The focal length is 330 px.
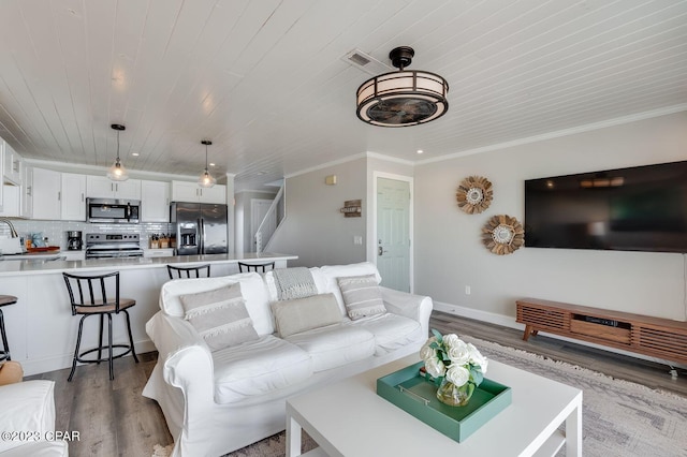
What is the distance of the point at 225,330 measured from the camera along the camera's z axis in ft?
7.31

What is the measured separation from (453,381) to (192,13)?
2277 mm

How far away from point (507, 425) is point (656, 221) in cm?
304

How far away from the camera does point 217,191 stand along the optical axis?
6414 mm

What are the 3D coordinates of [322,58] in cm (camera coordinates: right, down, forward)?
(-14, -117, 224)

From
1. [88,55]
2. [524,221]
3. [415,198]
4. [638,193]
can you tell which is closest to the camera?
[88,55]

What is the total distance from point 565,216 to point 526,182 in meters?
0.60

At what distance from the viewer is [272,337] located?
2.45 metres

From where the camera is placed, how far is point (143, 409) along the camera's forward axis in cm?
227

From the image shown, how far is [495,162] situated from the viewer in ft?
14.5

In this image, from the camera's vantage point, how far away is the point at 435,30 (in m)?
1.94

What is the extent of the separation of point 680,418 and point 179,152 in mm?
5891

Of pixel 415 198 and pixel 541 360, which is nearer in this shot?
pixel 541 360

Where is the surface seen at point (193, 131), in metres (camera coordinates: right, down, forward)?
(-1.75, -1.14, 3.81)

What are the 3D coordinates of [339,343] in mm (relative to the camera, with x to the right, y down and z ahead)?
(-27, 822, 2316)

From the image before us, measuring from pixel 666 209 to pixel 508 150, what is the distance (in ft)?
5.66

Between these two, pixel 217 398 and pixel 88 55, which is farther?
pixel 88 55

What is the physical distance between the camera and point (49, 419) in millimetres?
1289

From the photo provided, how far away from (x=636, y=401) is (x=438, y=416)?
2159 millimetres

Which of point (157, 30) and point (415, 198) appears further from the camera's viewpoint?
point (415, 198)

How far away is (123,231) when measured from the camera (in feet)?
19.8

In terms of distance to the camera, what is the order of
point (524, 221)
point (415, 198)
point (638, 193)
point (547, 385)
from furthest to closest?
point (415, 198), point (524, 221), point (638, 193), point (547, 385)

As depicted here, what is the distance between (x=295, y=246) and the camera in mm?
6285
